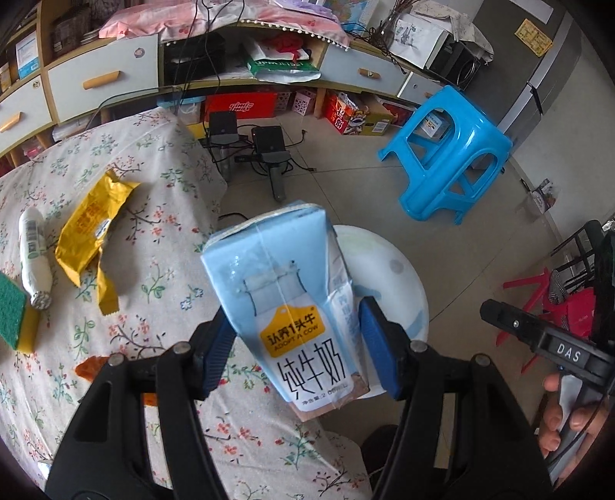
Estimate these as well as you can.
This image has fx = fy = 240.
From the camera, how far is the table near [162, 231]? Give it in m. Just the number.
0.199

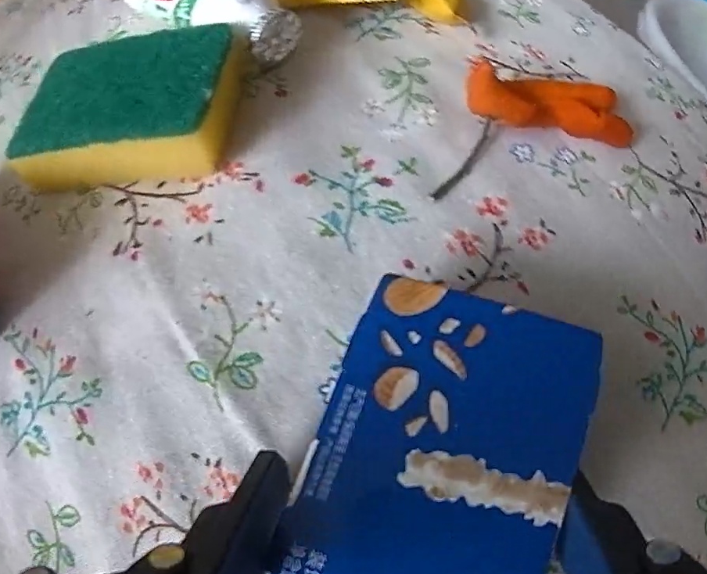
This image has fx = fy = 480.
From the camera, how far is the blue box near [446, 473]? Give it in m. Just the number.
0.096

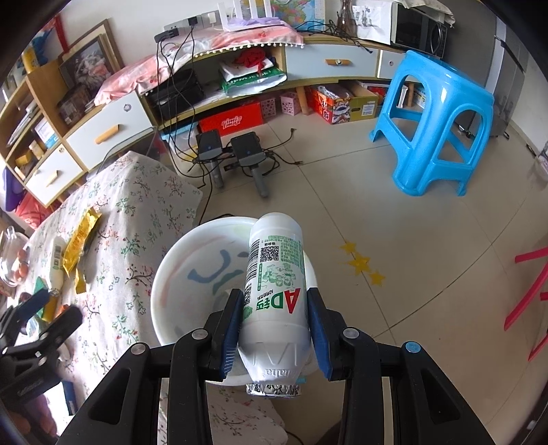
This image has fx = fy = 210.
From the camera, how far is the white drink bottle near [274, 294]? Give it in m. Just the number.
0.102

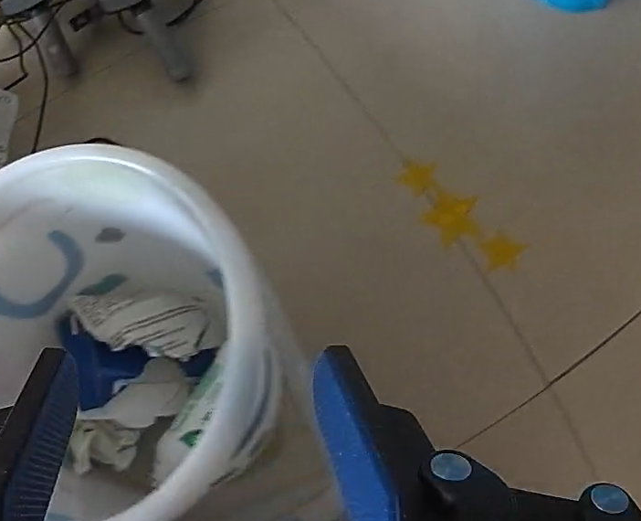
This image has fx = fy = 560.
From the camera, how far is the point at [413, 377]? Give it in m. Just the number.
0.513

